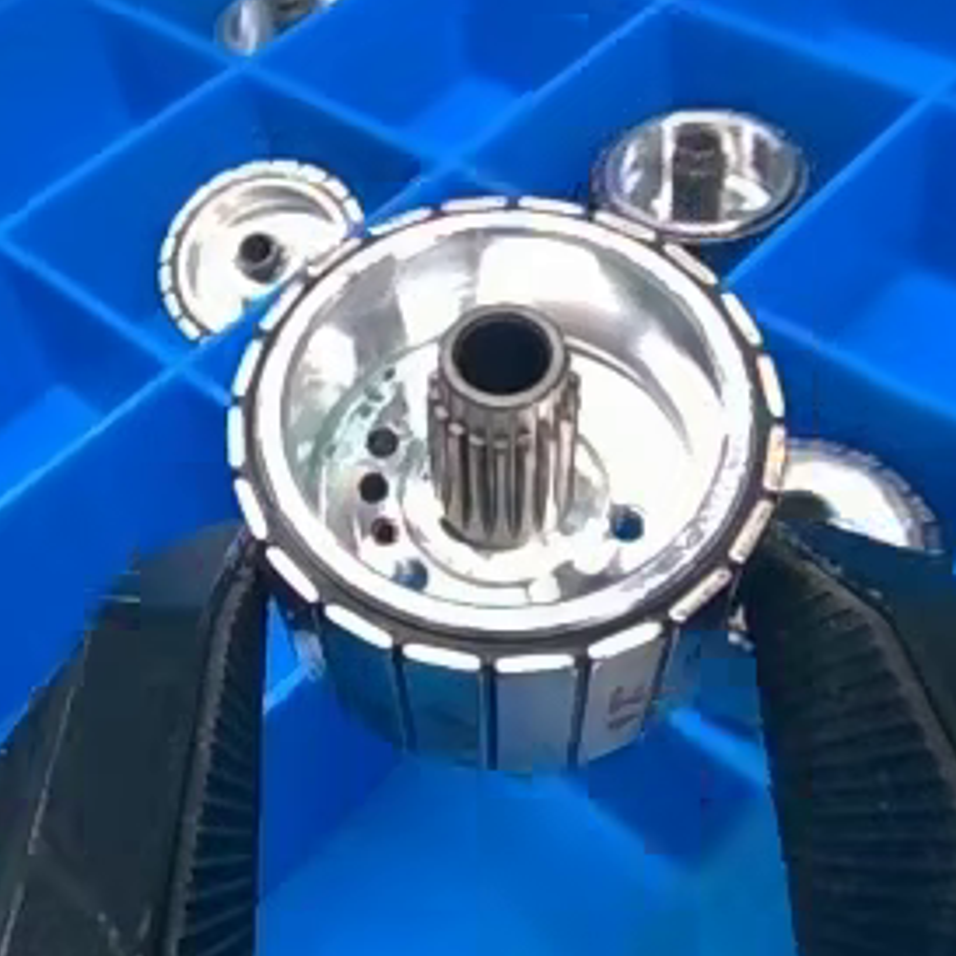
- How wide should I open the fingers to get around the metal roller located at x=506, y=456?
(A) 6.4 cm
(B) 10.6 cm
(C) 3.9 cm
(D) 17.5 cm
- C
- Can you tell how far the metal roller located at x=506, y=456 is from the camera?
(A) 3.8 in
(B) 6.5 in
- A
